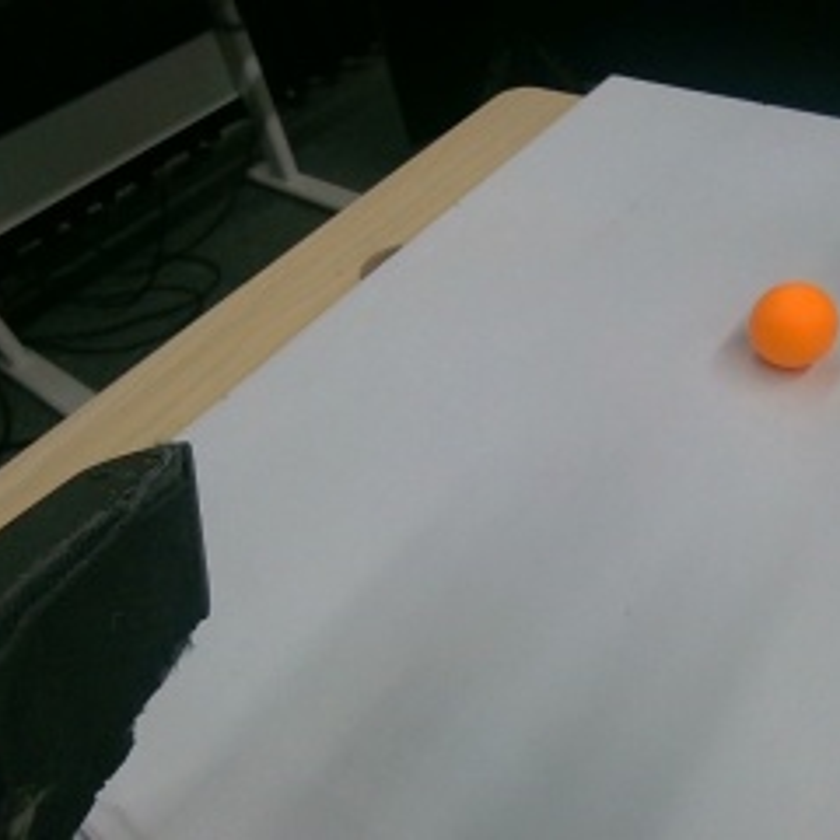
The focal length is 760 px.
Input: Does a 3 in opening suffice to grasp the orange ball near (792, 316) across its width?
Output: yep
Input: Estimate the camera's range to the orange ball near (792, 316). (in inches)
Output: 13.6
